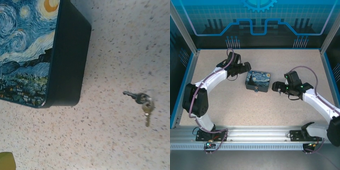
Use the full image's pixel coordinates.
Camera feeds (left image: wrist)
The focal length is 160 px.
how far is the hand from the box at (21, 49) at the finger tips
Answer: 15.0 cm.
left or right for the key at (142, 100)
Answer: Right.
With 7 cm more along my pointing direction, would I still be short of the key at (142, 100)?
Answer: Yes.
